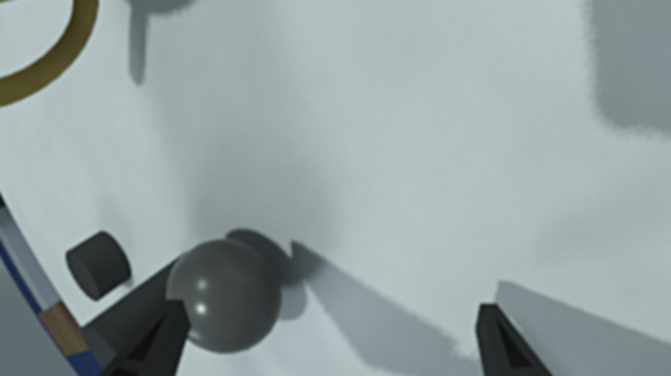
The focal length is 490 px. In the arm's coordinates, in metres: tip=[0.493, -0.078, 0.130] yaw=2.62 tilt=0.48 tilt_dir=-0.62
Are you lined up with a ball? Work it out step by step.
Ball: pixel (226, 295)
Going straight down, the gripper lands at: (384, 253)
Gap right in the image ≈ -0.042 m
Gap up in the image ≈ -0.011 m
Image right, in the arm's axes = (cos(yaw), sin(yaw)) = (cos(2.62), sin(2.62)) = (-0.867, 0.498)
Image up, in the arm's axes = (-sin(yaw), cos(yaw)) = (-0.498, -0.867)
Move = gap right × image right + gap up × image up = -0.042 × (-0.867, 0.498) + (-0.011) × (-0.498, -0.867) = (0.042, -0.011) m
Goal = tip + move = (0.493, -0.078) + (0.042, -0.011) = (0.535, -0.089) m
Distance to move = √(0.042² + (-0.011)²) = 0.043 m
Lined up (within 0.02 m)? 0.043 ≥ 0.02, so no
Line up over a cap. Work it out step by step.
Cap: pixel (98, 264)
Going straight down, the gripper lands at: (384, 253)
Gap right in the image ≈ -0.156 m
Gap up in the image ≈ -0.056 m
Image right, in the arm's axes = (cos(yaw), sin(yaw)) = (cos(2.62), sin(2.62)) = (-0.867, 0.498)
Image up, in the arm's axes = (-sin(yaw), cos(yaw)) = (-0.498, -0.867)
Move = gap right × image right + gap up × image up = -0.156 × (-0.867, 0.498) + (-0.056) × (-0.498, -0.867) = (0.163, -0.029) m
Goal = tip + move = (0.493, -0.078) + (0.163, -0.029) = (0.656, -0.107) m
Distance to move = √(0.163² + (-0.029)²) = 0.166 m
Lined up to begin with (within 0.02 m)? 0.166 ≥ 0.02, so no
